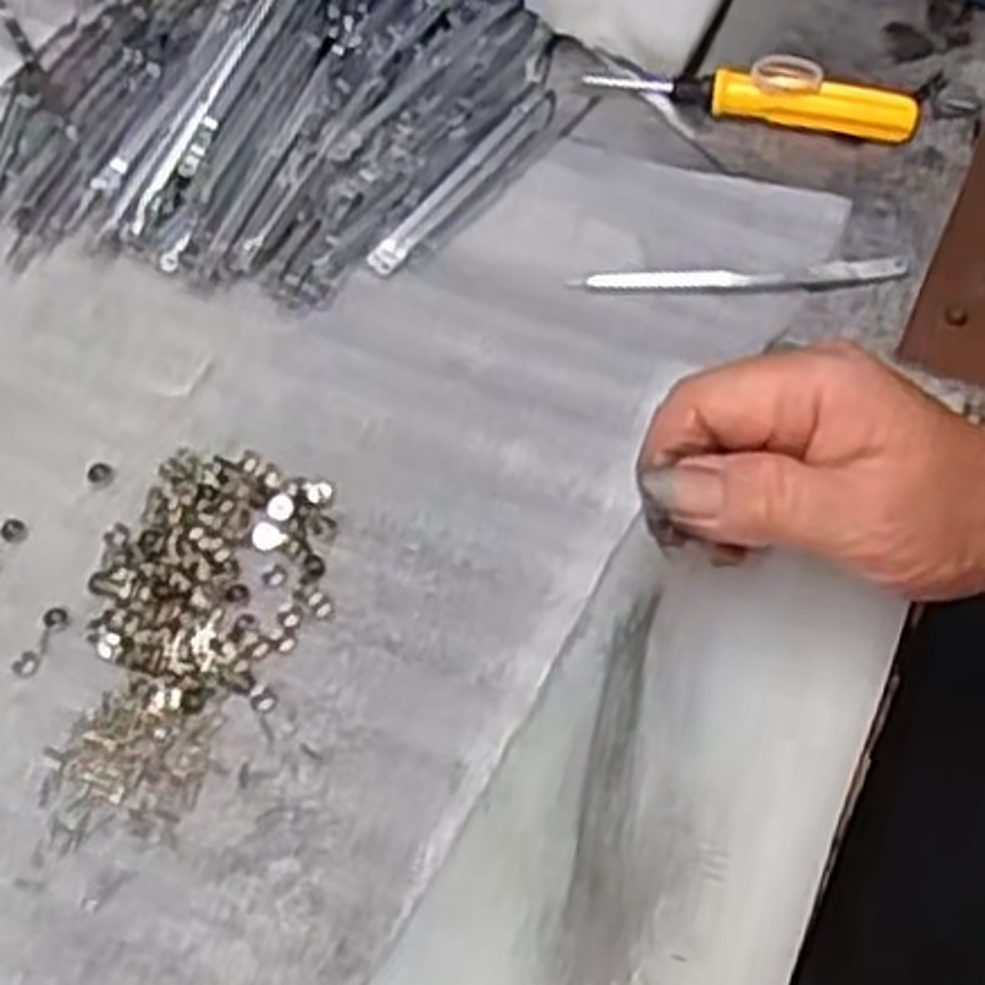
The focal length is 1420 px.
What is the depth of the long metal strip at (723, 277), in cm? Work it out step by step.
Edges: (585, 288), (908, 271)
True size ≈ 10.5 cm
Size in pixels = √((908 − 585)² + (288 − 271)²) = 323 px
Distance from the camera = focal length × true size ÷ size in pixels = 1420 × 10.5 ÷ 323 = 46.2 cm
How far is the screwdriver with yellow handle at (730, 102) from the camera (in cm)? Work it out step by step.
Edges: (584, 74), (918, 128)
True size ≈ 11.6 cm
Size in pixels = √((918 − 584)² + (128 − 74)²) = 338 px
Distance from the camera = focal length × true size ÷ size in pixels = 1420 × 11.6 ÷ 338 = 48.7 cm
